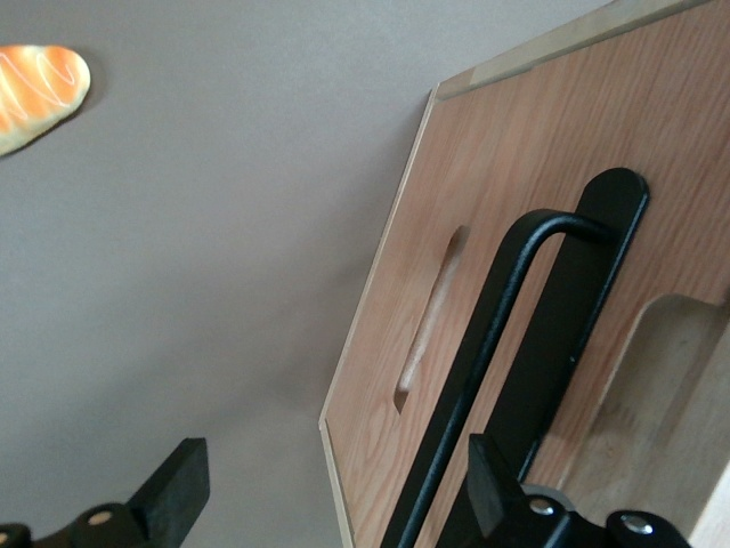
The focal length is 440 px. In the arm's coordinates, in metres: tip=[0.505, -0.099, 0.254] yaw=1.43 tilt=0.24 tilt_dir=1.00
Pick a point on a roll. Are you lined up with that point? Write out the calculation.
Roll: pixel (35, 86)
Where the gripper would land: (293, 269)
Gap right in the picture: about -0.166 m
Gap up in the picture: about 0.143 m
Picture right, in the arm's axes = (cos(yaw), sin(yaw)) = (cos(1.43), sin(1.43)) = (0.140, 0.990)
Picture up, in the arm's axes = (-sin(yaw), cos(yaw)) = (-0.990, 0.140)
Move = gap right * picture right + gap up * picture up = -0.166 * (0.140, 0.990) + 0.143 * (-0.990, 0.140) = (-0.165, -0.144) m
Goal = tip + move = (0.505, -0.099) + (-0.165, -0.144) = (0.340, -0.243) m
Distance to move = sqrt((-0.165)^2 + (-0.144)^2) = 0.219 m
Lined up (within 0.02 m)? 0.219 >= 0.02, so no
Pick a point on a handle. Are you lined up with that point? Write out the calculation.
Handle: pixel (469, 375)
Where the gripper would land: (293, 269)
Gap right in the picture: about 0.043 m
Gap up in the picture: about 0.023 m (measured in the arm's xy plane; from this camera angle, the point appears below the landing spot)
Picture right, in the arm's axes = (cos(yaw), sin(yaw)) = (cos(1.43), sin(1.43)) = (0.140, 0.990)
Picture up, in the arm's axes = (-sin(yaw), cos(yaw)) = (-0.990, 0.140)
Move = gap right * picture right + gap up * picture up = 0.043 * (0.140, 0.990) + 0.023 * (-0.990, 0.140) = (-0.017, 0.046) m
Goal = tip + move = (0.505, -0.099) + (-0.017, 0.046) = (0.488, -0.053) m
Distance to move = sqrt((-0.017)^2 + 0.046^2) = 0.049 m
Lined up (within 0.02 m)? 0.049 >= 0.02, so no
